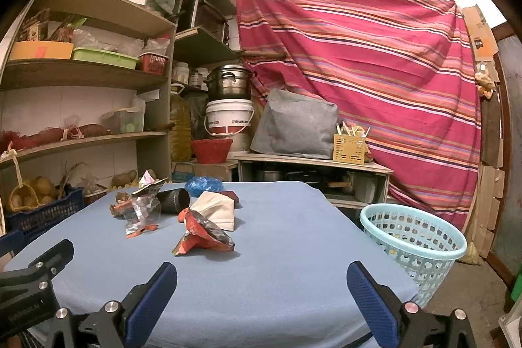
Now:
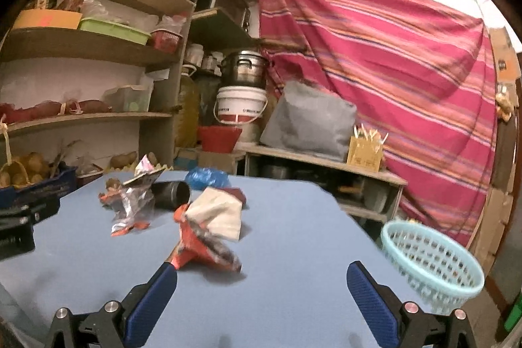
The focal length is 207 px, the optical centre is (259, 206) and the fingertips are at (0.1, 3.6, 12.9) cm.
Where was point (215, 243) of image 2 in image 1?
[214, 229]
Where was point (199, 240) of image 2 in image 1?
[201, 226]
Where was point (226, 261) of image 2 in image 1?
[223, 243]
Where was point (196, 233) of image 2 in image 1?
[198, 221]
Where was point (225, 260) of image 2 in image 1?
[223, 242]
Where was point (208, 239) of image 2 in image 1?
[207, 225]
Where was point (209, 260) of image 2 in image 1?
[210, 240]
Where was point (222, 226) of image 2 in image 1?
[218, 220]
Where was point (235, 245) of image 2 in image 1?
[230, 232]
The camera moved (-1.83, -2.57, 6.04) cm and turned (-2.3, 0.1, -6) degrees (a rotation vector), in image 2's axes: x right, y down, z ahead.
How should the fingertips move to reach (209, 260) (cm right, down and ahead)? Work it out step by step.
Match in image 1: (210, 240)
Lens distortion: small
Without the rotation = (210, 240) rotated by (2.3, -0.1, 6) degrees = (207, 226)
Shift in y = 226 − 260 = -34 px
Pixels from centre = 226 − 206 = 20 px
Depth = (focal length × move down − pixels from centre × move ahead) / shift = (207 × (-2.57) − 20 × 6.04) / (-34) = (-531.99 − 120.8) / (-34) = -652.79 / (-34) = 19.2 cm
Right of the camera ≈ -4.8 cm
Down from the camera ≈ 5.2 cm
Offset = (right, down, depth) − fingertips = (-4.8, 5.2, 19.2) − (0.1, 3.6, 12.9) = (-4.9, 1.6, 6.3) cm
Between the fingers? no
